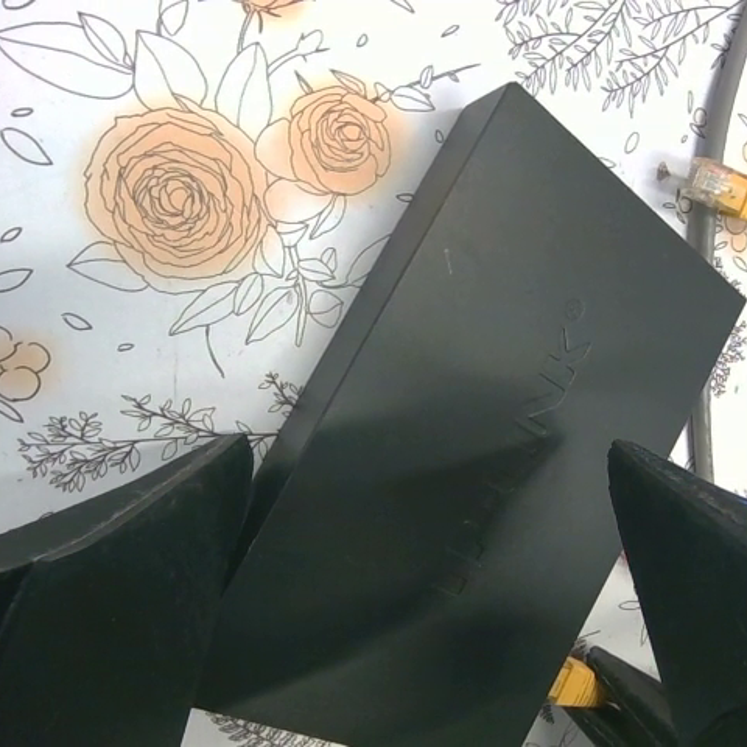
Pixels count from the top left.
Question: Distance from the end of the fingers to the yellow plug at pixel column 576, row 688, please. Use a full sentence.
Answer: The yellow plug at pixel column 576, row 688 lies roughly 10.0 cm from the fingertips.

Question: Report the distance the matte-black box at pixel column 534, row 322 lies ahead of the fingertips along the gripper's heading. Use a full sentence.
Answer: For the fingertips to be even with the matte-black box, the arm must advance 2.8 cm.

Question: The matte-black box is to the right of the end effector, true?
Answer: yes

